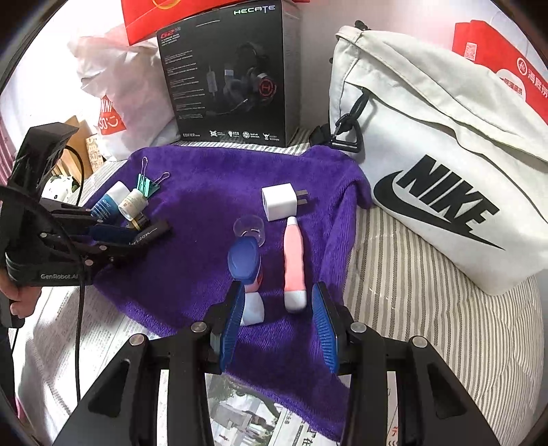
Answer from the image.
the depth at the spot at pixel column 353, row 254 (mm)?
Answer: 186
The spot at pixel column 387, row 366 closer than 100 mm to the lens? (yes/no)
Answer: yes
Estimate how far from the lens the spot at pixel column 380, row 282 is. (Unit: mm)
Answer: 166
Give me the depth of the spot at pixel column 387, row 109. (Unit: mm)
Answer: 146
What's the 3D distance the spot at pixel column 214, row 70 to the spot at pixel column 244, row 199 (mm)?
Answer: 206
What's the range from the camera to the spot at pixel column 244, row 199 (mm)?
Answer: 229
